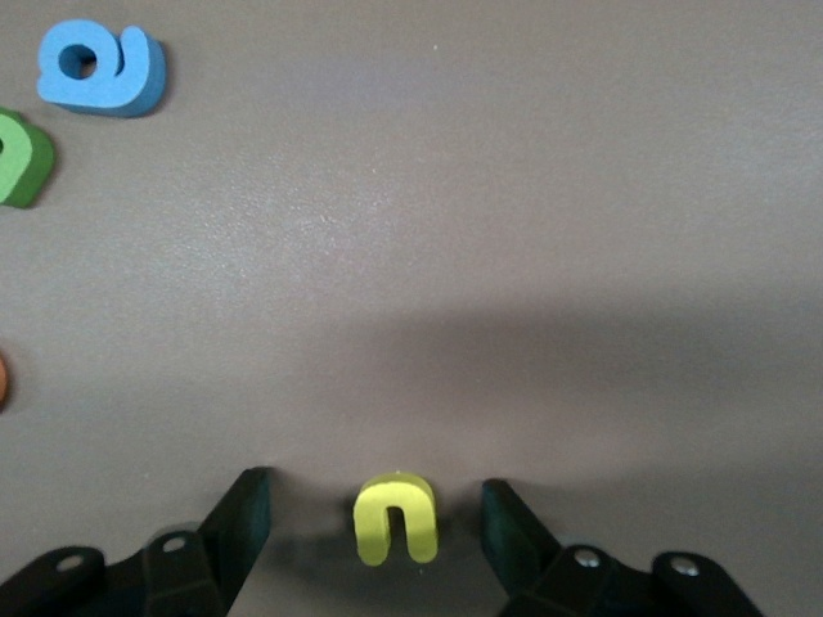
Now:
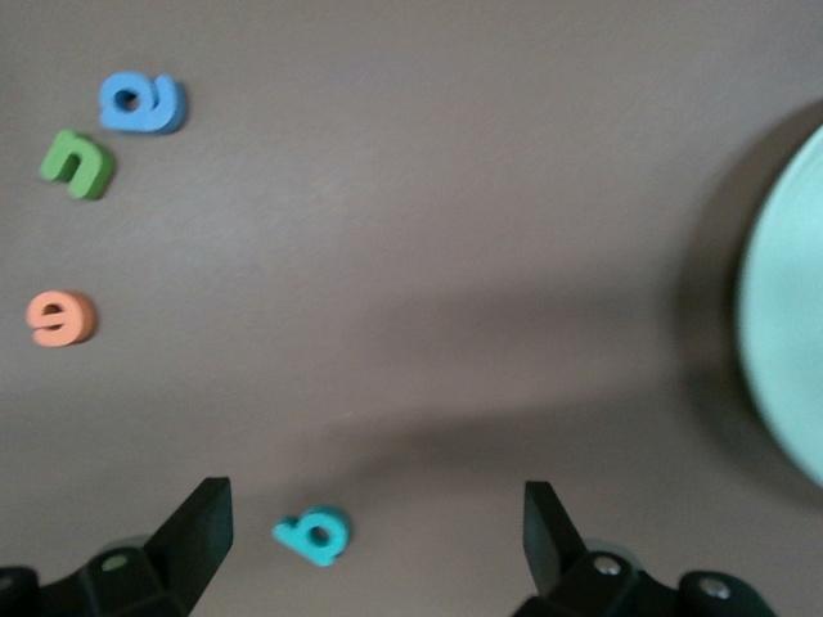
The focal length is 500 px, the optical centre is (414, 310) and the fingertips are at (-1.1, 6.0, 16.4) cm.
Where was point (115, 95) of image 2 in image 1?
[61, 53]
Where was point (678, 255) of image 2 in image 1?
out of view
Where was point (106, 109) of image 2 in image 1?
[47, 73]
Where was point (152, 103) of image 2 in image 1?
[114, 68]
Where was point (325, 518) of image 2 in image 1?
out of view
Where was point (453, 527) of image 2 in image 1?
out of view
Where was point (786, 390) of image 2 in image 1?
out of view
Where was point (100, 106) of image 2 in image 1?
[40, 66]
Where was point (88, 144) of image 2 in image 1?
[18, 124]
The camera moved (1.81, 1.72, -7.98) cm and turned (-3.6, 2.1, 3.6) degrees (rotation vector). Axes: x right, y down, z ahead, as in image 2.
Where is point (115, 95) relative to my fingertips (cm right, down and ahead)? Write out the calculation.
Match in image 1: (61, 53)
Lens distortion: small
Corrected for the turn = (61, 53) rotated by (3.6, -2.1, -3.6) degrees = (2, 29)
Disparity in x = 2 - 115 = -113 px
Pixels from centre = 2 - 414 = -412 px
Depth = (focal length · move right - pixels from centre · move ahead) / disparity = (500 · 1.81 - (-412) · (-7.98)) / (-113) = (905 - 3287.76) / (-113) = -2382.76 / (-113) = 21.1 cm
Right of the camera ≈ -12.8 cm
Down from the camera ≈ -9.2 cm
Offset = (right, down, depth) - fingertips = (-12.8, -9.2, 21.1) - (-1.1, 6.0, 16.4) = (-11.7, -15.2, 4.7) cm
Between the fingers? no
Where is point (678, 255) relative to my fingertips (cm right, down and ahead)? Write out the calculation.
Match in image 1: out of view, so can't triangulate
Depth ≈ 22.1 cm
Right of the camera = (x - centre x) · depth / focal length = (678 - 414) · 22.1 / 500 = 11.7 cm
Down from the camera = (y - centre y) · depth / focal length = (255 - 310) · 22.1 / 500 = -2.4 cm
Offset = (right, down, depth) - fingertips = (11.7, -2.4, 22.1) - (-1.1, 6.0, 16.4) = (12.8, -8.4, 5.7) cm
Between the fingers? no
